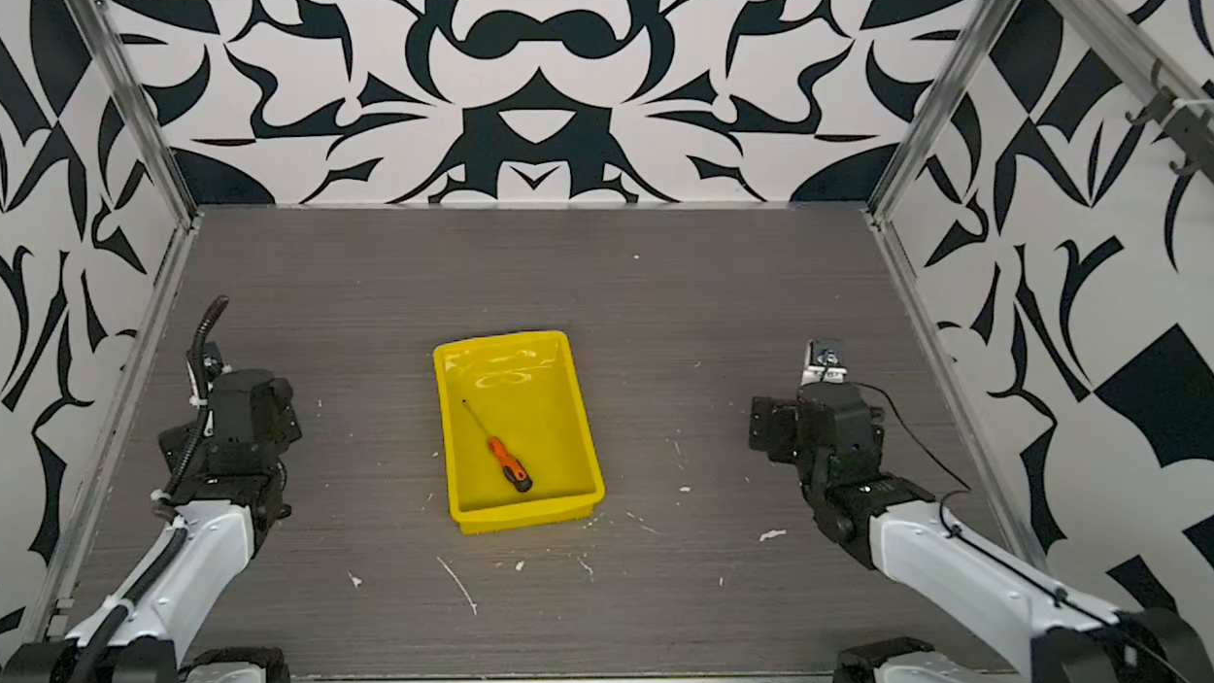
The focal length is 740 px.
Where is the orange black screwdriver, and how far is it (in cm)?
(512, 473), 91.3 cm
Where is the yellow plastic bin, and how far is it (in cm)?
(522, 449), 94.6 cm
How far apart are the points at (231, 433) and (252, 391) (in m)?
0.043
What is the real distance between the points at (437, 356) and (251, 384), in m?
0.308
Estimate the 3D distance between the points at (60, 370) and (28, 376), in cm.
5.9
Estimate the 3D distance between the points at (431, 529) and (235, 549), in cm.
33.5
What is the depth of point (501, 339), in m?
0.990
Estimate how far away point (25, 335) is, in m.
0.885
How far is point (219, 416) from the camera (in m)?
0.679
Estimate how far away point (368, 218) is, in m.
1.238
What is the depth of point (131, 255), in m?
1.131
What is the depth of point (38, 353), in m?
0.906
